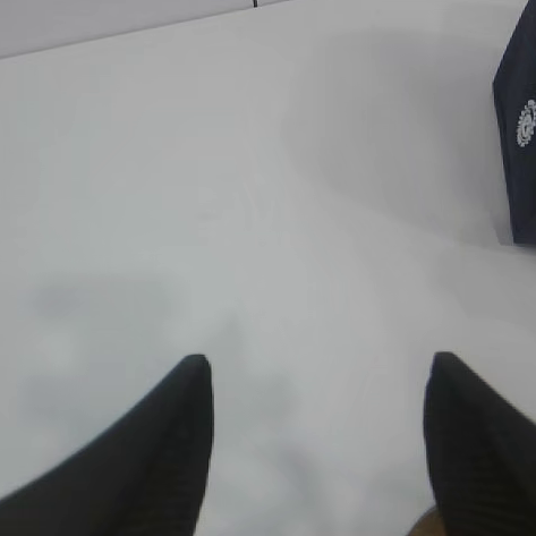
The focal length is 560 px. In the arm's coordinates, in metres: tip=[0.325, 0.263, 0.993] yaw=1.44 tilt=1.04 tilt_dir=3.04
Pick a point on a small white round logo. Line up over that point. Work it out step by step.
Small white round logo: at (527, 122)
Going straight down, the gripper lands: below the picture
Error right in the picture: about 0.158 m
Error up in the picture: about 0.295 m
Picture right, in the arm's axes = (cos(yaw), sin(yaw)) = (cos(1.44), sin(1.44)) = (0.130, 0.991)
Picture up, in the arm's axes = (-sin(yaw), cos(yaw)) = (-0.991, 0.130)
Move = error right * picture right + error up * picture up = 0.158 * (0.130, 0.991) + 0.295 * (-0.991, 0.130) = (-0.272, 0.195) m
Goal = tip + move = (0.325, 0.263) + (-0.272, 0.195) = (0.053, 0.458) m
Length of the move = sqrt((-0.272)^2 + 0.195^2) = 0.335 m
Lined up to begin with (within 0.02 m)? 0.335 >= 0.02, so no
